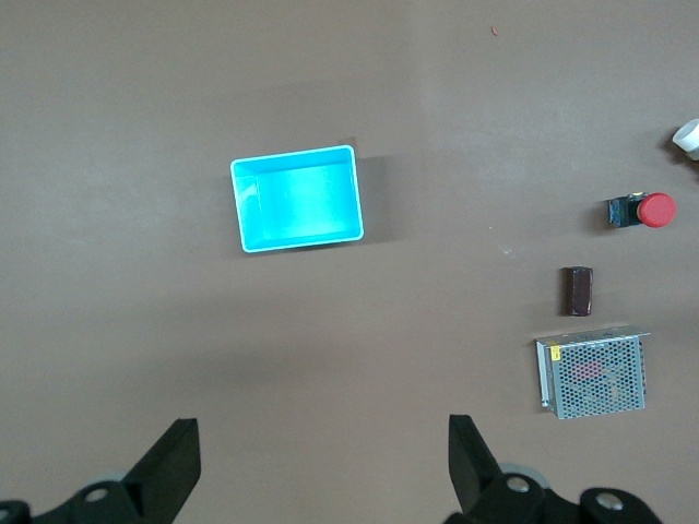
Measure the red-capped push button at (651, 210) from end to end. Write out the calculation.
Actual span ≈ 4.1 cm
Opposite edges: (638, 210), (675, 210)
Span in pixels = 675 - 638 = 37 px
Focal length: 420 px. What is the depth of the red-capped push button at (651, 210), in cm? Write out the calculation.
Depth = focal length × actual span / span in pixels = 420 × 4.1 / 37 = 46.5 cm
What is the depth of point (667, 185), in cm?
53.3
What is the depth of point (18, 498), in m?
0.628
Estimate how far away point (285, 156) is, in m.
0.490
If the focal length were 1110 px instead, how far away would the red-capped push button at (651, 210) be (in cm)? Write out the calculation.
Depth = focal length × actual span / span in pixels = 1110 × 4.1 / 37 = 123.0 cm
